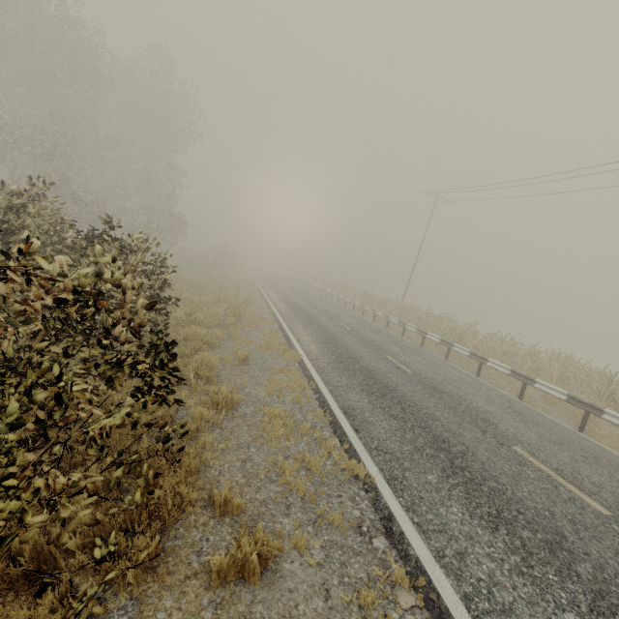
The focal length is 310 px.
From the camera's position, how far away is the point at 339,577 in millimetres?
3244

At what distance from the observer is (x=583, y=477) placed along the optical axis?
5910mm

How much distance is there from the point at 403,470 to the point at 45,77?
29.4 m

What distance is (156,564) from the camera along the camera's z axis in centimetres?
299

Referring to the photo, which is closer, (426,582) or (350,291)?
(426,582)

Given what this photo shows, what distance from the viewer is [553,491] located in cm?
519

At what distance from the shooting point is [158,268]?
7543mm

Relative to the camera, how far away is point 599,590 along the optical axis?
3471 mm

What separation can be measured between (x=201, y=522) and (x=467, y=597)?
2.91m

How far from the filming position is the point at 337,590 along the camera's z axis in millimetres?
3109

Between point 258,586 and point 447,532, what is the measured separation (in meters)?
2.43

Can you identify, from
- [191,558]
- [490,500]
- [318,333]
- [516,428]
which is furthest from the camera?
[318,333]

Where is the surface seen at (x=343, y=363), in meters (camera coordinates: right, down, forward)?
(1.12, 1.75, 10.09)

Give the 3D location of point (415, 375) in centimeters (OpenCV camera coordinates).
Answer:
(350, 219, 1022)

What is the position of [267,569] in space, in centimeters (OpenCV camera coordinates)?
(-43, 266, 317)

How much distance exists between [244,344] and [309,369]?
2.77m

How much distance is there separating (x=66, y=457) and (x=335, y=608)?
3.65m

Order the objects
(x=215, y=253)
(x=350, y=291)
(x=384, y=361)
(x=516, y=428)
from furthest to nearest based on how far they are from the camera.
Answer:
(x=215, y=253) → (x=350, y=291) → (x=384, y=361) → (x=516, y=428)

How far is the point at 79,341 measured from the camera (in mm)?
2732

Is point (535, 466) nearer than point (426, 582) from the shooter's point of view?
No

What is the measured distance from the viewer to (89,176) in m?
28.5

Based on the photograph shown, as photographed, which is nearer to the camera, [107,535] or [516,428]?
[107,535]

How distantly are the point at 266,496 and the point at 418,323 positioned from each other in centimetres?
1925
